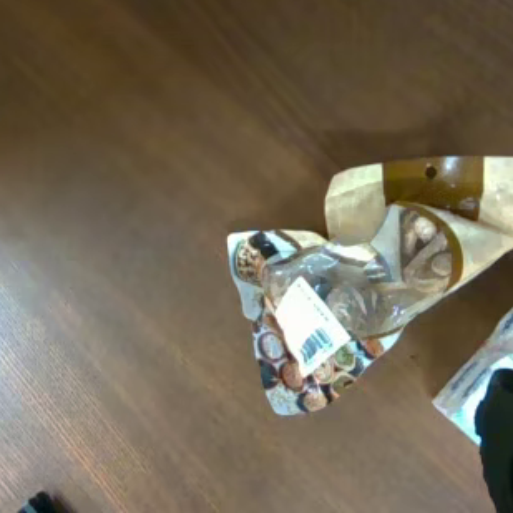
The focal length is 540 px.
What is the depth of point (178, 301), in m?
0.41
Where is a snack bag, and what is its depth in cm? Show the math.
Pixel: (427, 214)
Endpoints: (346, 171), (424, 309)
Size in pixels = sqrt((424 - 346)**2 + (309 - 171)**2) = 159 px
Actual size ~ 10.4 cm
Depth = focal length * actual size / size in pixels = 540 * 10.4 / 159 = 35.3 cm
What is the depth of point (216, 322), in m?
0.40
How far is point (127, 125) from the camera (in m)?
0.44
